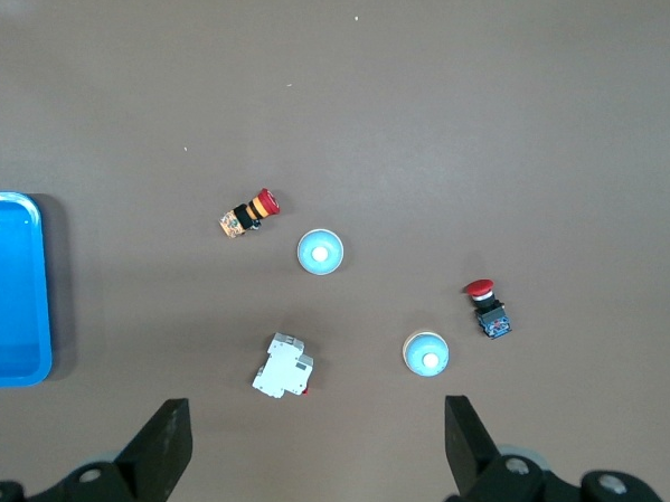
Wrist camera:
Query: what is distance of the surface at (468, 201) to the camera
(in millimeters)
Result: 602 millimeters
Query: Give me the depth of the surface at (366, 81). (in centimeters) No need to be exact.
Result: 59 centimeters
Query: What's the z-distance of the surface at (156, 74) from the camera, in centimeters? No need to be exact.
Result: 58 centimeters
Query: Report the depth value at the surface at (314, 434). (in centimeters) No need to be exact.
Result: 63 centimeters
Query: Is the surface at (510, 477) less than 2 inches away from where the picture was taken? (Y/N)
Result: N
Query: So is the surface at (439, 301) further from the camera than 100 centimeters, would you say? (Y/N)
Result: N
